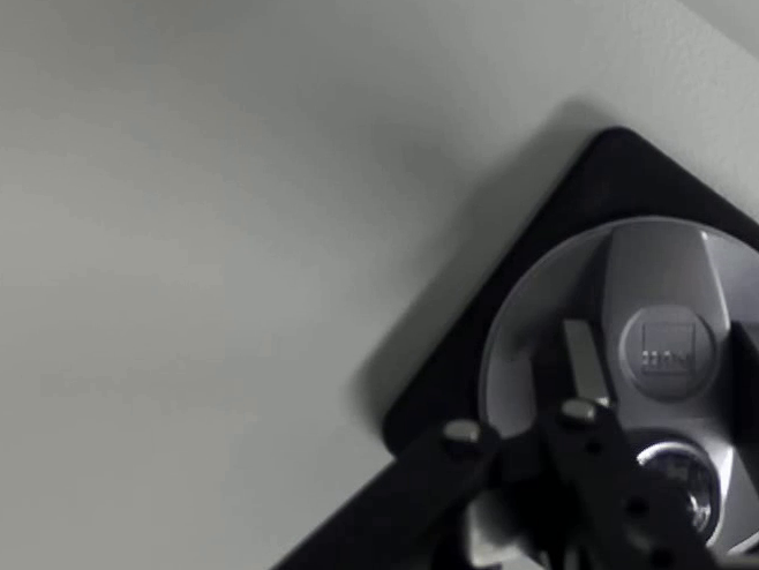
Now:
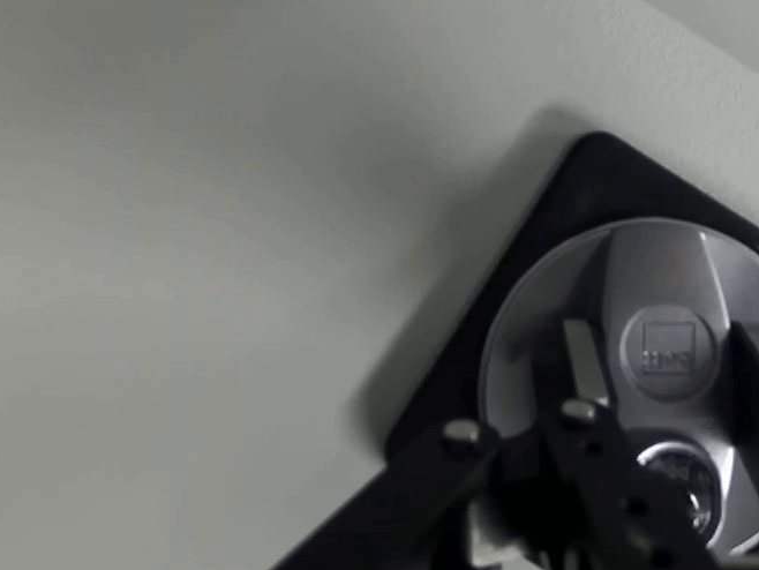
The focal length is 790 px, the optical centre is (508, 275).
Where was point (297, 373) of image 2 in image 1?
[294, 360]
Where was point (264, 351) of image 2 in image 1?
[263, 336]
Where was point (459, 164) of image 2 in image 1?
[475, 157]
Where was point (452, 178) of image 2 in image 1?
[467, 171]
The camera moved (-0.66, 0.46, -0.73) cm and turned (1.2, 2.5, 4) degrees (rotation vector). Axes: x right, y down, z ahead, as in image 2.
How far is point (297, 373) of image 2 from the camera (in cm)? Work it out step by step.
Match in image 1: (294, 360)
Lens distortion: small
With the camera's turn undone = (294, 360) rotated by (-1.2, -2.5, -4) degrees = (263, 394)
Disparity in x = 263 − 297 = -34 px
Pixels from centre = 263 − 508 = -245 px
Depth = (focal length × move right − pixels from centre × move ahead) / disparity = (790 × (-0.66) − (-245) × (-0.73)) / (-34) = (-521.4 − 178.85) / (-34) = -700.25 / (-34) = 20.6 cm
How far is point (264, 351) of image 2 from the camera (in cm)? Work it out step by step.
Match in image 1: (263, 336)
Lens distortion: small
With the camera's turn undone = (263, 336) rotated by (-1.2, -2.5, -4) degrees = (230, 372)
Disparity in x = 230 − 264 = -34 px
Pixels from centre = 230 − 508 = -278 px
Depth = (focal length × move right − pixels from centre × move ahead) / disparity = (790 × (-0.66) − (-278) × (-0.73)) / (-34) = (-521.4 − 202.94) / (-34) = -724.34 / (-34) = 21.3 cm
